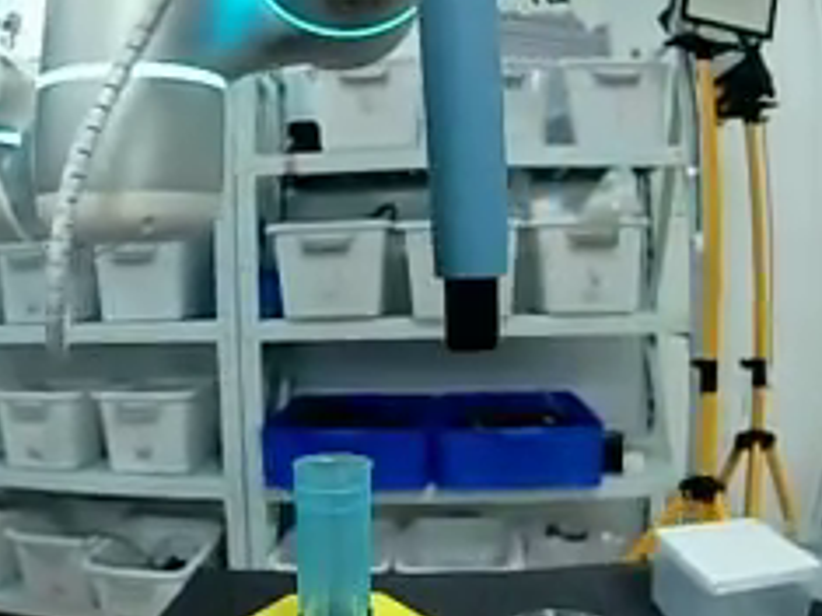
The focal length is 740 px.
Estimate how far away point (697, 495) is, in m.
1.61
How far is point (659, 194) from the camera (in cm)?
201.7
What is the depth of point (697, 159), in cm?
162.5
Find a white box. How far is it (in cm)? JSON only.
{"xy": [330, 260], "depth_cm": 177.6}
